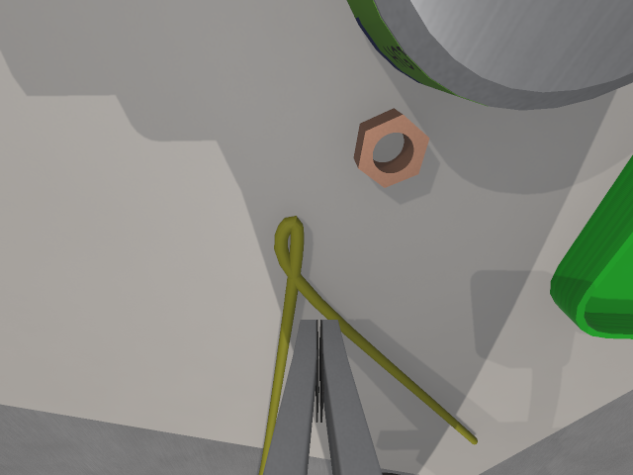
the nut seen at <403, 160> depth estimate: 95 mm
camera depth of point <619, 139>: 100 mm
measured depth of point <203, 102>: 89 mm
